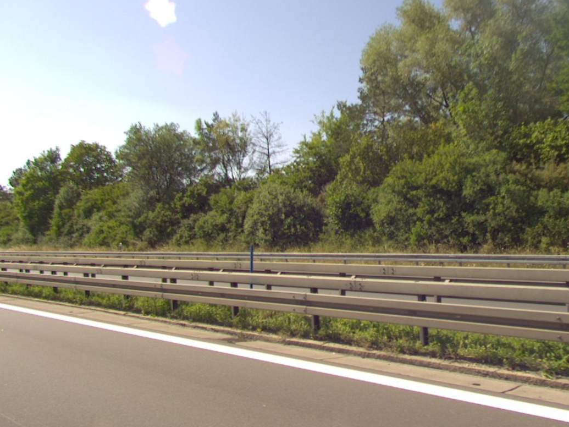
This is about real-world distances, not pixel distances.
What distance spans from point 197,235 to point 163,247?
5.57 m

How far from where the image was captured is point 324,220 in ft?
113

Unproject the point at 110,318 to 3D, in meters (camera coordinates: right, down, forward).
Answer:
(-3.75, 2.22, 12.19)

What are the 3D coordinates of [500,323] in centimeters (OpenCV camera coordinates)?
(245, 121, 598)

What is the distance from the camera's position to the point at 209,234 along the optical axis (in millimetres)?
41361

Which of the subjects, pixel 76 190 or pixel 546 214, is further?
pixel 76 190

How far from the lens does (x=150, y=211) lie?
49.4 m

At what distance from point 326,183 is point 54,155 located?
149 feet

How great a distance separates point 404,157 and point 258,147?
16.1 meters

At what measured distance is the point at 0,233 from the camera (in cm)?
8154

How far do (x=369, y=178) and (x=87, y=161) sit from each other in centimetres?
4524

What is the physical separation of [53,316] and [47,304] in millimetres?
2788

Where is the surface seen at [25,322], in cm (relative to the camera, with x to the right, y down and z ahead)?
(-535, 221, 1185)

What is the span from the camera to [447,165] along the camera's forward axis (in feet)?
89.4

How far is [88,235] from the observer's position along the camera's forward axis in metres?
58.2

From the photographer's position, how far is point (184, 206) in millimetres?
45137

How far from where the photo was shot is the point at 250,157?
48519 millimetres

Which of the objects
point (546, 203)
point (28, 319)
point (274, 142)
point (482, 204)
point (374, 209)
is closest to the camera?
point (28, 319)

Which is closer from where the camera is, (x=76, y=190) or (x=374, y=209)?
(x=374, y=209)

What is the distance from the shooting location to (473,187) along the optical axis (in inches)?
1016

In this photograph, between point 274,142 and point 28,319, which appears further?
point 274,142

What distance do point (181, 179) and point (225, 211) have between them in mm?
10424

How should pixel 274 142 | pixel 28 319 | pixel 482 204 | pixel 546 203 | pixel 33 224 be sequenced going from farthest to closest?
pixel 33 224 > pixel 274 142 > pixel 482 204 > pixel 546 203 > pixel 28 319
